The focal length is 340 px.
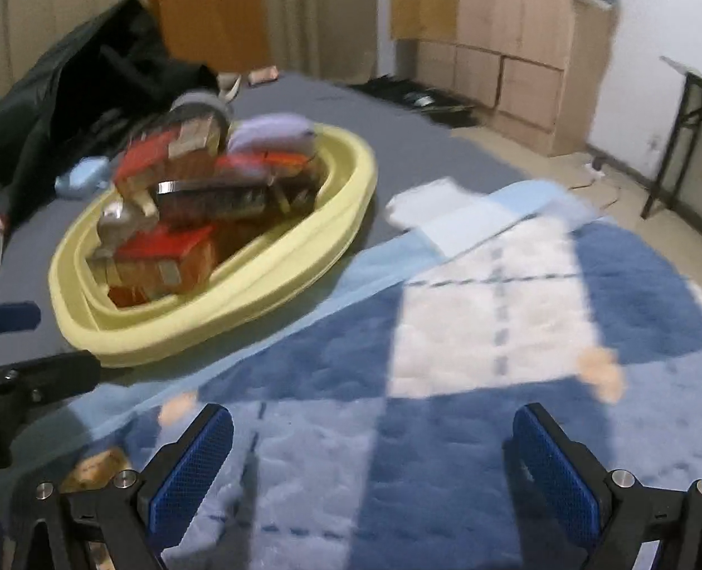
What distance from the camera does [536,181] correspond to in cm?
24.9

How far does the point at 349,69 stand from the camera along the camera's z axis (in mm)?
1918

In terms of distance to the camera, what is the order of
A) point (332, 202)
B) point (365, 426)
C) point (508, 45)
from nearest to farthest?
point (365, 426), point (332, 202), point (508, 45)

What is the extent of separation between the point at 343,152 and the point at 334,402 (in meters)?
0.19

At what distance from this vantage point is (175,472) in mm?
68

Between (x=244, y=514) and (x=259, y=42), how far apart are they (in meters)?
2.16

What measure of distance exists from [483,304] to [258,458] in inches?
5.32

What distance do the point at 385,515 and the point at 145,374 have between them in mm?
151

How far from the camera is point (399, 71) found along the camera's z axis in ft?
6.77

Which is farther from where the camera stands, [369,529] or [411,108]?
[411,108]

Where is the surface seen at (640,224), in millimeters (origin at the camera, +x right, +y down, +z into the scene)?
(1154, -271, 1010)

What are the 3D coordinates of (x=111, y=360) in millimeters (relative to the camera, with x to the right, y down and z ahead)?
(-132, 38, 152)

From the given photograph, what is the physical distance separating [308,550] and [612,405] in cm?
14.3

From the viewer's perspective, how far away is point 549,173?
1283 mm

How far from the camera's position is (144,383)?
165 mm

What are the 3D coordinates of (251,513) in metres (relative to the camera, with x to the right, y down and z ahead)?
(-0.042, 0.092, 0.114)

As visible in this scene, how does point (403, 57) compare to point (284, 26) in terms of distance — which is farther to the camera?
point (403, 57)

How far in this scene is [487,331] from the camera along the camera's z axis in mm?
161

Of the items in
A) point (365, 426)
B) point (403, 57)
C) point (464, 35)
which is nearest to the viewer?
point (365, 426)

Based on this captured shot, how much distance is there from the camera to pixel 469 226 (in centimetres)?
21.5

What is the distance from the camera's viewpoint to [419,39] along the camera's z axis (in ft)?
5.84

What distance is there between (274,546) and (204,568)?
0.113 feet

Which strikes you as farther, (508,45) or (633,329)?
(508,45)
